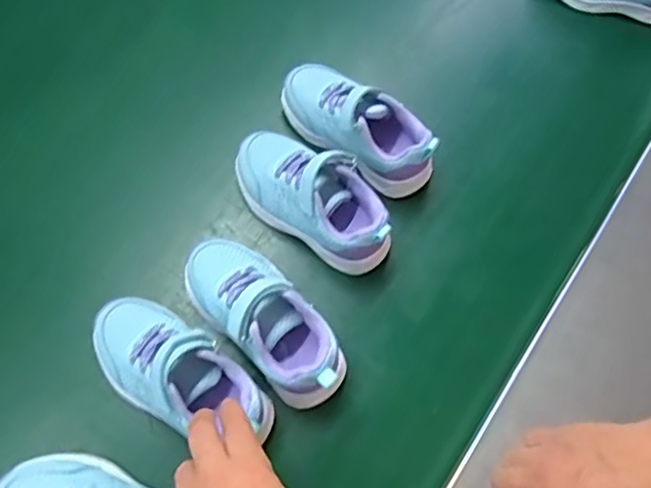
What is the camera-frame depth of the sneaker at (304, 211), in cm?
52.4
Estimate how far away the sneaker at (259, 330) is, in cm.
47.6
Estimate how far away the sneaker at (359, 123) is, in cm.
55.6
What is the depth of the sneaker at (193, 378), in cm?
45.5
